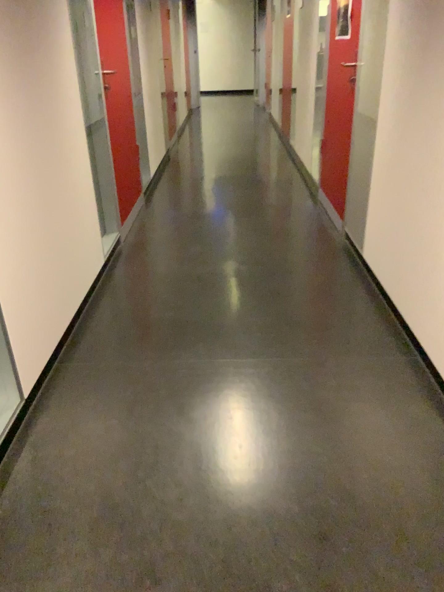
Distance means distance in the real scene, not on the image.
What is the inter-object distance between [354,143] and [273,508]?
2.26 m

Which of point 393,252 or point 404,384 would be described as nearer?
point 404,384

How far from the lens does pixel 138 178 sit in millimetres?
4066

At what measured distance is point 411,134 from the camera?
203 cm

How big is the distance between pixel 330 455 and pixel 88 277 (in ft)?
5.04

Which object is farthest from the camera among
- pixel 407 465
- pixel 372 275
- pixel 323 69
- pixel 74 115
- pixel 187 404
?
pixel 323 69

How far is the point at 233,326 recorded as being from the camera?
233 centimetres

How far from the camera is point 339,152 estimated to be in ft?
10.9

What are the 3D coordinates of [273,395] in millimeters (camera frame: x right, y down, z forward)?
(195, 398, 1859)

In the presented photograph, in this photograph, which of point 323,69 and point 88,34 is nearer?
point 88,34

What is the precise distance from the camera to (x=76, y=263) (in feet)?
7.70

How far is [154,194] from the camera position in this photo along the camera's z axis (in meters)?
4.43

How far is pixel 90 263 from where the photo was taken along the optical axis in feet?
8.51

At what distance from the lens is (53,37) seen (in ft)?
6.86

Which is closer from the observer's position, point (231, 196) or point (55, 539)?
point (55, 539)

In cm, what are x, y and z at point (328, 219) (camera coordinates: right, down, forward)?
(78, -51, 360)

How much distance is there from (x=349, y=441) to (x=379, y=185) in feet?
4.50

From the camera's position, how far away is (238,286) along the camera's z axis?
271 cm

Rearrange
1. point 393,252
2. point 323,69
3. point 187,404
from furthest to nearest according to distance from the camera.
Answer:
1. point 323,69
2. point 393,252
3. point 187,404

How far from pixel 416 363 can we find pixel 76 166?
1802 millimetres

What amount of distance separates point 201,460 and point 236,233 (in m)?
2.12

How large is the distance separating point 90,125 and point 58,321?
1293mm

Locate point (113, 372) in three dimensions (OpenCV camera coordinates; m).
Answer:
(-0.44, 0.34, 2.03)
